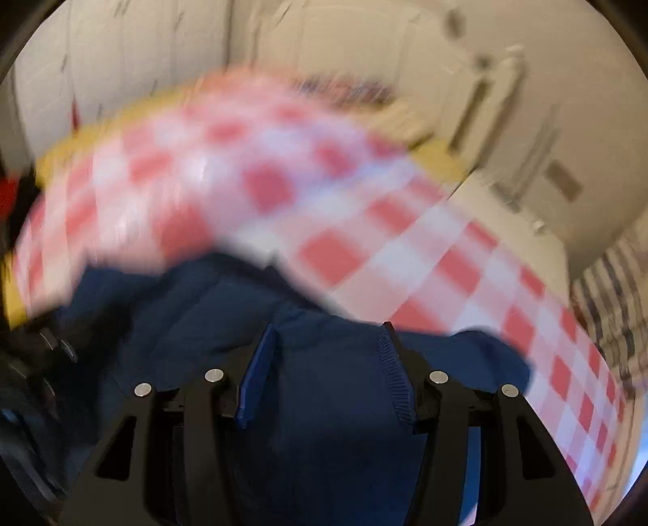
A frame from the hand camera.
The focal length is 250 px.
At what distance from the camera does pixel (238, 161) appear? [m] Looks like 0.260 m.
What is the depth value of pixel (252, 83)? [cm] It's about 37.1 cm away.
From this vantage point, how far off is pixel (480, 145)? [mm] Somewhere near 705 mm.
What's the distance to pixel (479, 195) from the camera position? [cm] It's 66.8 cm away.
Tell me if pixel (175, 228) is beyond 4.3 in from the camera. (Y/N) Y.
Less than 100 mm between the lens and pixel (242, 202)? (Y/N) N.
